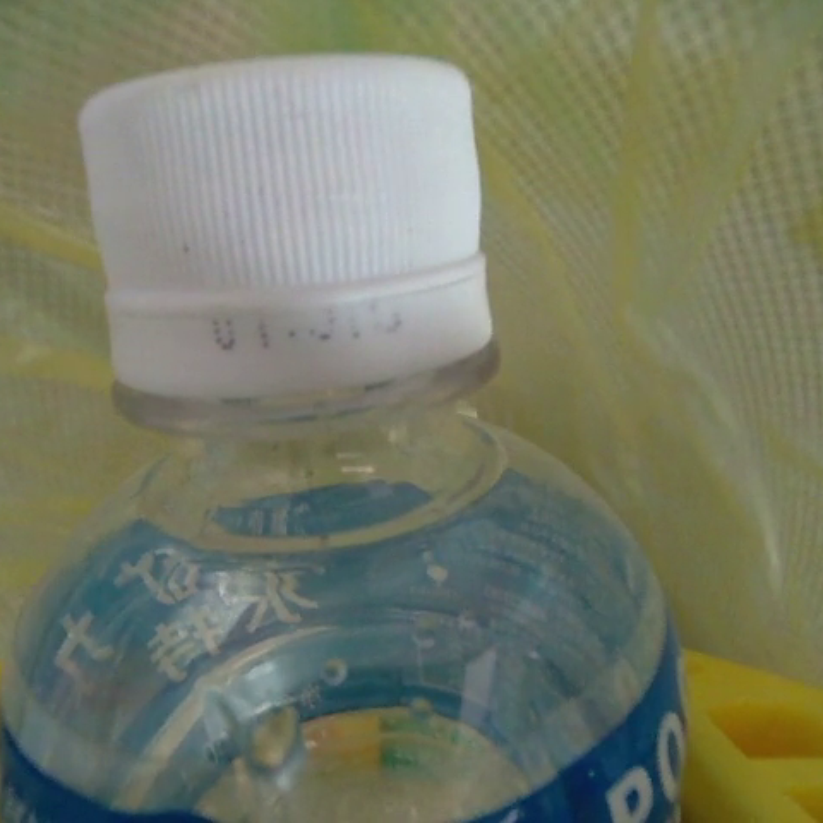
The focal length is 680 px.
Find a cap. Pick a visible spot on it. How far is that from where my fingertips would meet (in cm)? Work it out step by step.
Where the fingertips would meet: at (361, 668), depth: about 9.3 cm
Cap: at (282, 206), depth: about 5.7 cm
Forward = object depth - fingertip depth = 5.7 - 9.3 = -3.6 cm
Right of the fingertips: about -0.7 cm
Down from the fingertips: about -5.3 cm
Straight-line distance = sqrt(forward^2 + right^2 + down^2) = sqrt((-3.6)^2 + (-0.7)^2 + (-5.3)^2) = 6.4 cm
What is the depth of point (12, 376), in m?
0.156
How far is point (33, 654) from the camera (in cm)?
6.7
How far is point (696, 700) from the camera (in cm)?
7.0
